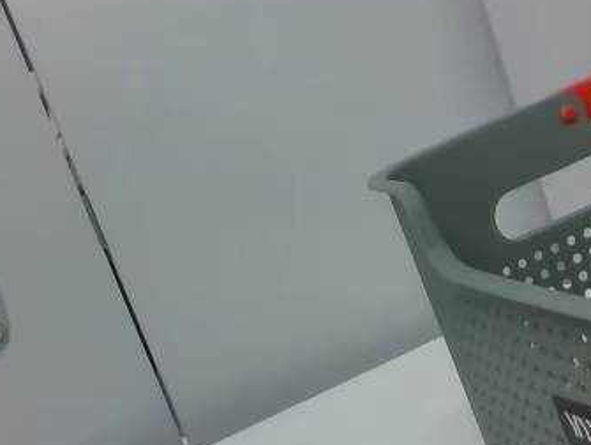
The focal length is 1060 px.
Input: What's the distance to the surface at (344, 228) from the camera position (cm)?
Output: The depth is 87.6cm.
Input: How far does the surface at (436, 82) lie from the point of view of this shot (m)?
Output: It's 0.876m away.
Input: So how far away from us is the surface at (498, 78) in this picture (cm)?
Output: It's about 88.8cm away.
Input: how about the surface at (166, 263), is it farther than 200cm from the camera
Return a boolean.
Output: False
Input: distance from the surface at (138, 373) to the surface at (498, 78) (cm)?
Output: Around 37.6cm.
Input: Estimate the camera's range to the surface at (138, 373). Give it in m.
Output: Maybe 0.845m.
